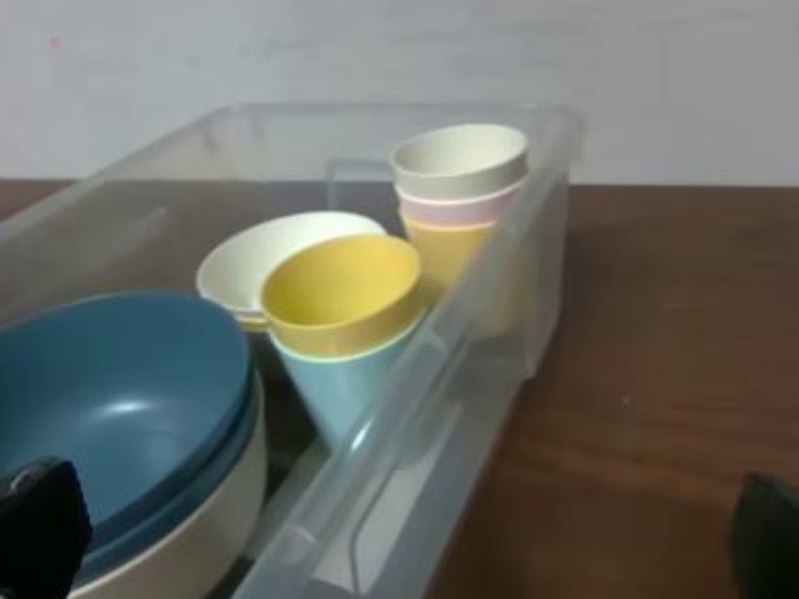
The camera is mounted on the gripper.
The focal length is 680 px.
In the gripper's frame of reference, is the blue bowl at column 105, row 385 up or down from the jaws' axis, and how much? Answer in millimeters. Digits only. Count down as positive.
128

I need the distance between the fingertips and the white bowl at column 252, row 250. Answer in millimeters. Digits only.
358

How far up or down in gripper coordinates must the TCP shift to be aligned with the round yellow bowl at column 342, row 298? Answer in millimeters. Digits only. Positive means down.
73

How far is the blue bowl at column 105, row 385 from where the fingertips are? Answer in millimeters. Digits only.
301

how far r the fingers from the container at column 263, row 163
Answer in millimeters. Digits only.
437

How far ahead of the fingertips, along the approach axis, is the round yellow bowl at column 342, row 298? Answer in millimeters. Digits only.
219

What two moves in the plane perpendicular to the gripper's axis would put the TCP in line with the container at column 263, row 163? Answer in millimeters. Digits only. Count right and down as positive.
[-103, 61]

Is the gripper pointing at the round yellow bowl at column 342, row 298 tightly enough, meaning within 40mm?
no

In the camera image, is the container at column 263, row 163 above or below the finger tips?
above

